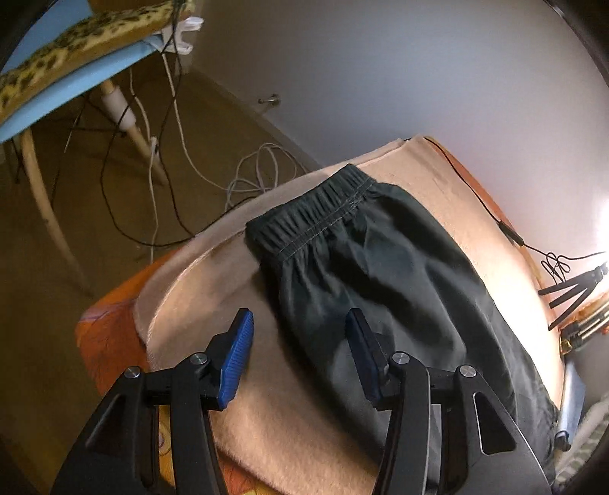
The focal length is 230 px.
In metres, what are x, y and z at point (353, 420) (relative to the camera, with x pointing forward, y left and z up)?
(0.100, -0.028, -0.090)

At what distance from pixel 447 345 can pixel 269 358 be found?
0.113 m

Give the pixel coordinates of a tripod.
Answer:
(591,278)

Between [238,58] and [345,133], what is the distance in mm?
552

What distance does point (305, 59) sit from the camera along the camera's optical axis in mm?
507

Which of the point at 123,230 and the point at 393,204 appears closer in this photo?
the point at 393,204

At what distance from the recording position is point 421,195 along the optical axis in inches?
9.66

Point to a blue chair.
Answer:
(57, 88)

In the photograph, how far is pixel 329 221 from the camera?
0.494 ft

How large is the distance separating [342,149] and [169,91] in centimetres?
83.7

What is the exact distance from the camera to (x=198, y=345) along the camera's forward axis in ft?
0.349

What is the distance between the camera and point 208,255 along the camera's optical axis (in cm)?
13.1

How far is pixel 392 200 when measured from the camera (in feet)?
0.523

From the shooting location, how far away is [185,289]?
118 millimetres

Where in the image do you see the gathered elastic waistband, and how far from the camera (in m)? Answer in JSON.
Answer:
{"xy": [316, 206], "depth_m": 0.152}

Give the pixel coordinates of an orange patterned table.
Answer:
(103, 335)

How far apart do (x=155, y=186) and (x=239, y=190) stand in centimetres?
23.9

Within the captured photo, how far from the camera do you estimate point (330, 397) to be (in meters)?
0.108

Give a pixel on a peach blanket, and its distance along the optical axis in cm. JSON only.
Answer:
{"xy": [213, 305], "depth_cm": 12.1}

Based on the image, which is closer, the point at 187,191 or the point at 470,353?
the point at 470,353

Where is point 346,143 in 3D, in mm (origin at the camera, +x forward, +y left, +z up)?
(595, -126, 305)

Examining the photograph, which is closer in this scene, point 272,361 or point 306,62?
point 272,361
